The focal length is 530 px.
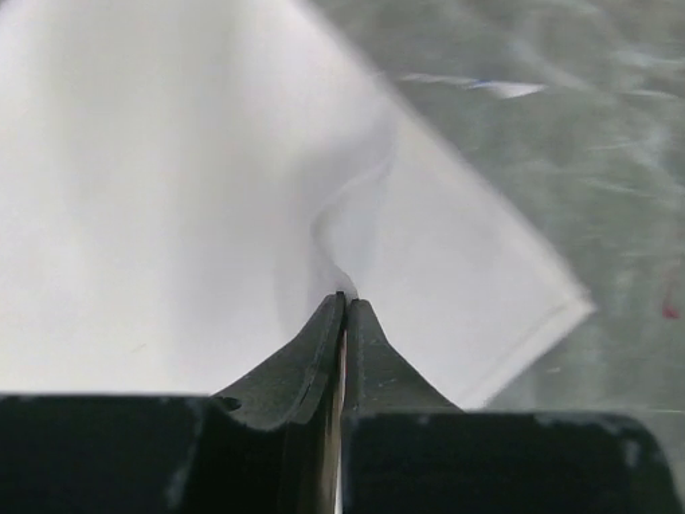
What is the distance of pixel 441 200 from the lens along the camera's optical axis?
22.1 centimetres

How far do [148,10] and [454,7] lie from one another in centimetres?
12.1

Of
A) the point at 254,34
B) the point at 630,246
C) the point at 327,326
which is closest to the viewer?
the point at 327,326

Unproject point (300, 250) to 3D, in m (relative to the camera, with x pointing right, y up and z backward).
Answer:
(-0.017, 0.003, -0.220)

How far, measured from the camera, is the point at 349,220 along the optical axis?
8.63 inches

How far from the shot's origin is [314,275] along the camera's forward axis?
0.732 ft

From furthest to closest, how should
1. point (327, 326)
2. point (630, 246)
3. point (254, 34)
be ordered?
1. point (630, 246)
2. point (254, 34)
3. point (327, 326)

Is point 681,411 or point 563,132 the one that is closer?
point 563,132

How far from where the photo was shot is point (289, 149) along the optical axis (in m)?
0.213

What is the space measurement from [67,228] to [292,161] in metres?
0.096

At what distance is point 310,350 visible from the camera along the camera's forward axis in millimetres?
104

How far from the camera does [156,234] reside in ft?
0.712

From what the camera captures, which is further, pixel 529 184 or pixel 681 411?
pixel 681 411

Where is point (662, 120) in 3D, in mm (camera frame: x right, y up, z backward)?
(139, 59, -218)

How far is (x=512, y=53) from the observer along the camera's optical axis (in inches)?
8.32

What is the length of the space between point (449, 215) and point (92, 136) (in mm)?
148

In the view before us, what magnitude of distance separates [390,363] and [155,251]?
150 mm

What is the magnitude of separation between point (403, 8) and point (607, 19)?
0.086m

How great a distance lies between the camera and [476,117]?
21.6cm

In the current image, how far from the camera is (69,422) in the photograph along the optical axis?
1.36 inches

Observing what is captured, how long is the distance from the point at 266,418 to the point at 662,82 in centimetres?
22.7

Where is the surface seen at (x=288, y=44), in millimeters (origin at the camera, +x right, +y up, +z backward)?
(-21, 84, -207)

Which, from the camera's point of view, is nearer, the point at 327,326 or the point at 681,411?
the point at 327,326
